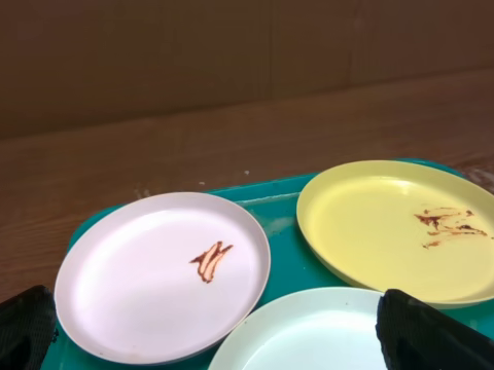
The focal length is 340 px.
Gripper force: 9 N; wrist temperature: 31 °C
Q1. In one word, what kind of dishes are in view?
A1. Plates

Q2. What forward advance puts the fingertips level with the point at column 161, row 276 (cm)? Return JSON.
A2. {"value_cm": 16.4}

Q3. side-to-side offset of the yellow-green plate at column 414, row 230 from fingertips
In cm, please. Return JSON. Positive means right.
A3. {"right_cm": 18.8}

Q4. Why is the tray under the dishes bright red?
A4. It isn't red; it's teal green.

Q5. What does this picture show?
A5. Three plates, one pale pink, one yellow and one whitish, sit on a teal tray on a brown wooden surface, with brown smears on the pink and yellow ones.

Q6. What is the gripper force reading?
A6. The gripper force is 9 N.

